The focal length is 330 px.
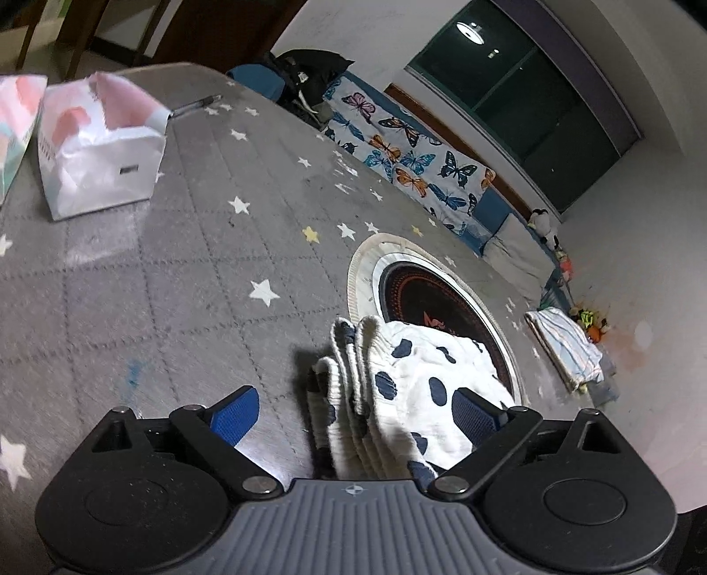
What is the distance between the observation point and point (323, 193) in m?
0.391

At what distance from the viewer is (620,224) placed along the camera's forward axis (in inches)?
81.22

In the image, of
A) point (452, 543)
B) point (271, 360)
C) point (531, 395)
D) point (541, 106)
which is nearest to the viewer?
point (452, 543)

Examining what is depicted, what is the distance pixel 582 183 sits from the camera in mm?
2532

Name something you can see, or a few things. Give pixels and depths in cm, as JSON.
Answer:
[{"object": "grey star-patterned worktop", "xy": [185, 283], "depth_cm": 19.2}, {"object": "round dark hob", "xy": [442, 310], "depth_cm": 40.6}, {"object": "white bag", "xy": [101, 150], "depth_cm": 13.9}, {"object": "striped folded cloth", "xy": [563, 349], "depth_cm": 59.9}]

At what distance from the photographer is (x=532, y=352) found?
543 millimetres

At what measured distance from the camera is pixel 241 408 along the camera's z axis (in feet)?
0.415

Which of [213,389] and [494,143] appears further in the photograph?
[494,143]

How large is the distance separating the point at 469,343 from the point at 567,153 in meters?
3.191

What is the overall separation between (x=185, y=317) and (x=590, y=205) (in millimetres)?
3435

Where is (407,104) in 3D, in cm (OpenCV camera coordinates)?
(37.5, -150.7, 204.2)

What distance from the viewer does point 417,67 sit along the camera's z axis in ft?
6.904

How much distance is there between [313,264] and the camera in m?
0.291

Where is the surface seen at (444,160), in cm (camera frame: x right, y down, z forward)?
(53.0, -90.6, 178.7)

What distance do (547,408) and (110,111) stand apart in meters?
0.634

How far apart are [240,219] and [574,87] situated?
326.3 centimetres

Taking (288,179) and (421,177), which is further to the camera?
(421,177)

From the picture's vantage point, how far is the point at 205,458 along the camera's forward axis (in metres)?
0.066
